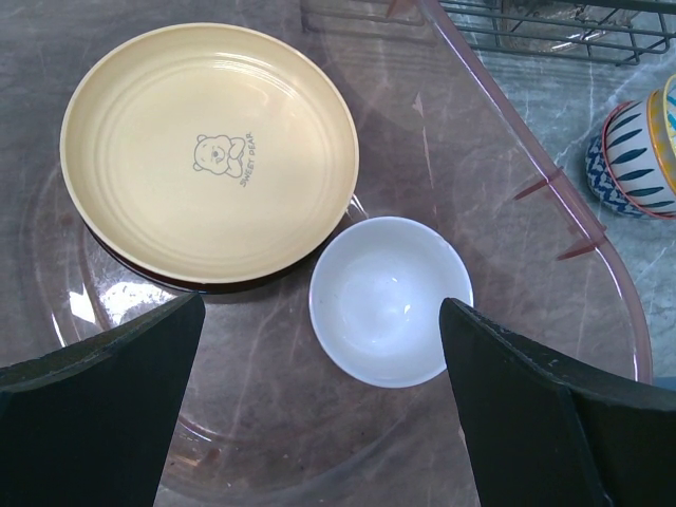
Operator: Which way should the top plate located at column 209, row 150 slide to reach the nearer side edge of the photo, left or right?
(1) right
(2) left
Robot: 2
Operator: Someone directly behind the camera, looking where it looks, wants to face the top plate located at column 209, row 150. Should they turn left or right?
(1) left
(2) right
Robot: 1
